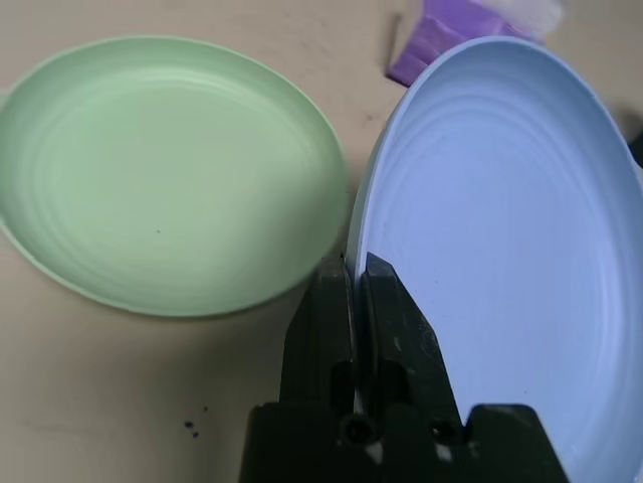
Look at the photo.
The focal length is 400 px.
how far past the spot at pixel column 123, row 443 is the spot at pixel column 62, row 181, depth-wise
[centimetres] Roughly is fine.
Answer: around 3cm
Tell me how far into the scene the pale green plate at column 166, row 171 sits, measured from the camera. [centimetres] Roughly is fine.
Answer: around 24cm
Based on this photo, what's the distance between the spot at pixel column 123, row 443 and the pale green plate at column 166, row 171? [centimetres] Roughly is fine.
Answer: around 15cm
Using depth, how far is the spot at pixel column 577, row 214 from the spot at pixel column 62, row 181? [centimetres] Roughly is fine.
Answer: around 26cm
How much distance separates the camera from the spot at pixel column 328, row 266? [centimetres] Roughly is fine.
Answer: around 11cm
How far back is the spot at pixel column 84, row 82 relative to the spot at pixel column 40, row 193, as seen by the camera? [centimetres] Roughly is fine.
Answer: around 4cm
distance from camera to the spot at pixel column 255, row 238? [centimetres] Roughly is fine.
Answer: around 23cm
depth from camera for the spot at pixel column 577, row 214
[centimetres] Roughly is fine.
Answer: around 19cm
